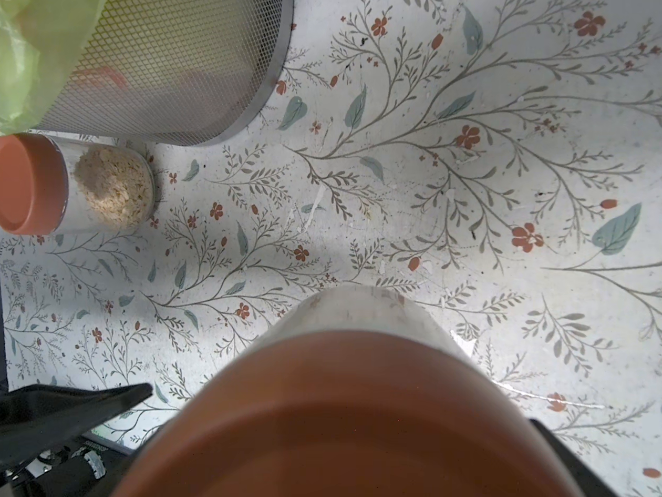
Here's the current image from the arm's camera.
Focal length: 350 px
<question>how far is it the point at (x=444, y=279) to the point at (x=537, y=354)
Measure in cm.</question>
<answer>7.7 centimeters</answer>
<question>Which is farther from the spot the photo was taken from, the point at (x=537, y=354) or the point at (x=389, y=147)?</question>
<answer>The point at (x=389, y=147)</answer>
<question>Does the point at (x=444, y=279) sit beyond the 50 centimeters mark from the camera?</question>
<answer>No</answer>
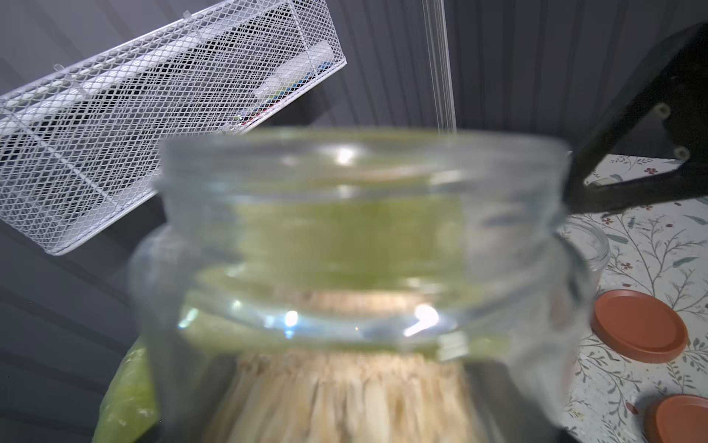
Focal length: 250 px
<question>how far is it the point at (x=197, y=81) to the point at (x=302, y=64)
Measure in cm.</question>
<answer>14.0 centimeters</answer>
<question>Which is farther from the spot the photo was taken from, the point at (x=322, y=121) or the point at (x=127, y=395)?</question>
<answer>The point at (x=322, y=121)</answer>
<question>Does the point at (x=398, y=18) sit beyond the 30 centimeters mark from the camera?</question>
<answer>Yes</answer>
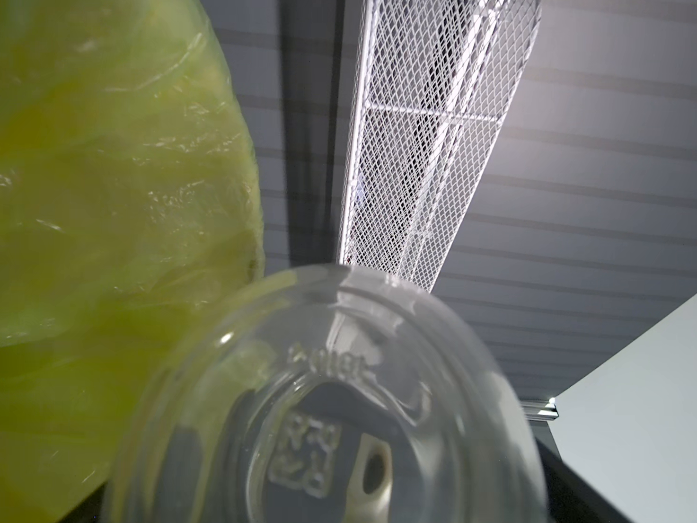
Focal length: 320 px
<question>how far is it the point at (x=358, y=88) to the point at (x=452, y=278)
Measure in cm.</question>
<answer>37.5 centimeters</answer>
<question>Which is farther from the spot the photo was taken from, the point at (x=358, y=88) or the point at (x=614, y=116)?</question>
<answer>The point at (x=614, y=116)</answer>
<question>Does the point at (x=472, y=258) sit beyond the 20 centimeters mark from the camera?</question>
<answer>Yes</answer>
